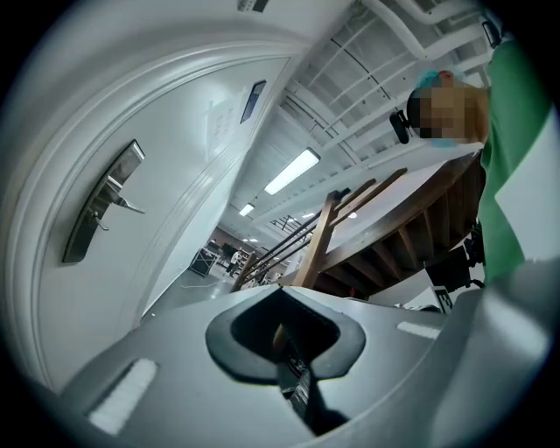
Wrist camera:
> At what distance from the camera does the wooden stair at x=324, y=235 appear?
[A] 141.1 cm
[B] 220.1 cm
A
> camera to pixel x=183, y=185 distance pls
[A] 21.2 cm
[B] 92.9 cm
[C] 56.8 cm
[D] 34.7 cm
C
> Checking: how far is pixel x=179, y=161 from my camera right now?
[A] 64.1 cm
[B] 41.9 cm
B
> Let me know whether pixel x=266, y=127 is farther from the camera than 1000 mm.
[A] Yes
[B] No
A
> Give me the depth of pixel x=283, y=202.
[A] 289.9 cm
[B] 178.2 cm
A
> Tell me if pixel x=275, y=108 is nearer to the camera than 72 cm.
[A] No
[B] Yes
A
